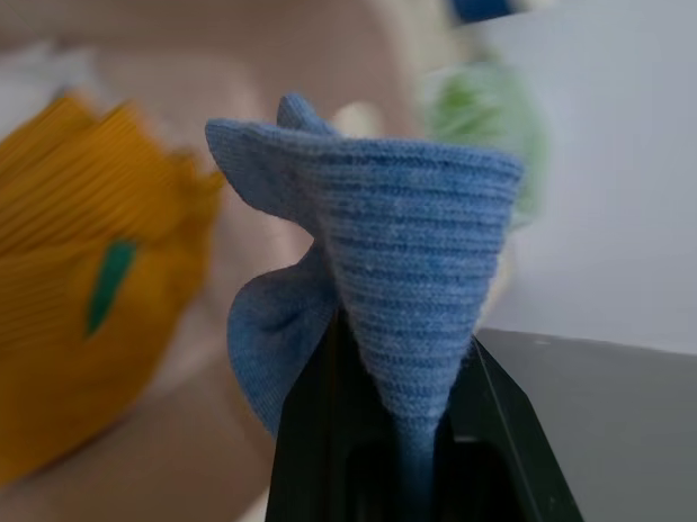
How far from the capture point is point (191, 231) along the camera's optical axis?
0.198m

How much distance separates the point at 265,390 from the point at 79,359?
0.097m

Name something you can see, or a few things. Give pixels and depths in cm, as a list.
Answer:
- blue socks (376, 294): 5.6 cm

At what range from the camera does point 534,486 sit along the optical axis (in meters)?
0.053

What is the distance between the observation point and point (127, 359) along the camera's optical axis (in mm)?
178

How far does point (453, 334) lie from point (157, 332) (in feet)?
0.530

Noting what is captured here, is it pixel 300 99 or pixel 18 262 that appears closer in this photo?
pixel 300 99

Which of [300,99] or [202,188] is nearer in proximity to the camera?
[300,99]

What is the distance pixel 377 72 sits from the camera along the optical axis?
221mm

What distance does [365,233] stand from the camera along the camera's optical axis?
0.181ft

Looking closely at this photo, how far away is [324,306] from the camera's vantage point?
4.10 inches

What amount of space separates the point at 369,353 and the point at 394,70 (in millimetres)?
191

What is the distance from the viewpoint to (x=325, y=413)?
0.061 metres

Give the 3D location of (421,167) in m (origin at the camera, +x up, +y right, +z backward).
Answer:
(0.011, 0.009, -0.052)

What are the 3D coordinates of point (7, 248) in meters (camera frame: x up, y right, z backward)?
(0.004, -0.111, -0.141)

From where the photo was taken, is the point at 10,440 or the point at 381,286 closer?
the point at 381,286

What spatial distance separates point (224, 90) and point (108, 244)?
102 millimetres

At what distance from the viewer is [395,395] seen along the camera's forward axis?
58mm
